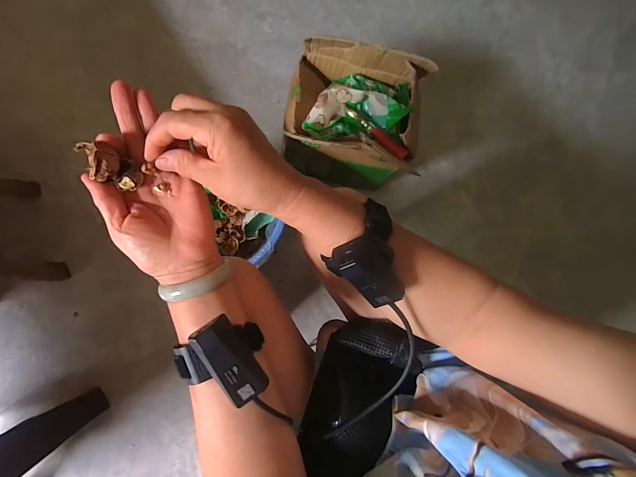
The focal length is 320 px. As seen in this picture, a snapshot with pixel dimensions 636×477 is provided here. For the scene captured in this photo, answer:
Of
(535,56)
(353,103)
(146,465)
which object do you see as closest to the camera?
(353,103)

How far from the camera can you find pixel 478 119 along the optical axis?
101.8 centimetres

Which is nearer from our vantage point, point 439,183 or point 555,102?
point 439,183

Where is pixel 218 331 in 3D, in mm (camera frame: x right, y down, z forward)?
(-76, 72, 235)

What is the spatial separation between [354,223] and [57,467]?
3.218 feet

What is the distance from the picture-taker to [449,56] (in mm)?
997

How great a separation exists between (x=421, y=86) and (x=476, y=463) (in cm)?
106.5

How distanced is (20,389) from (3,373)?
0.059 metres

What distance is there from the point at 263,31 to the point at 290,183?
34.35 inches

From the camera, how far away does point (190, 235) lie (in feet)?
0.910

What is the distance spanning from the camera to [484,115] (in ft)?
3.314

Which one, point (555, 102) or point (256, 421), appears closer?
point (256, 421)

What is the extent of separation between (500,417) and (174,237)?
12.63 inches

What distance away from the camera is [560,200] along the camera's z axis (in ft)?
3.395

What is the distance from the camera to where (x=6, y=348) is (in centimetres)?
73.5

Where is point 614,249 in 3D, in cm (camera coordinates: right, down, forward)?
(101.5, 4.0, 112.8)

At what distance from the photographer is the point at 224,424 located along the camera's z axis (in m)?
0.262

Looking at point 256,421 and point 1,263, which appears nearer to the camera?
point 256,421

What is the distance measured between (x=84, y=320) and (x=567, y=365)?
0.940 metres

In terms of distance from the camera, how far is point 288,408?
0.313 metres

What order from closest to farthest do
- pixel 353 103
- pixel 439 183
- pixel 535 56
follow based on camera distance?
pixel 353 103 → pixel 439 183 → pixel 535 56

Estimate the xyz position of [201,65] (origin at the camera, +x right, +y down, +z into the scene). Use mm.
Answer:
(-324, -476, 876)

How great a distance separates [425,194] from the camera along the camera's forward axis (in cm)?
95.3
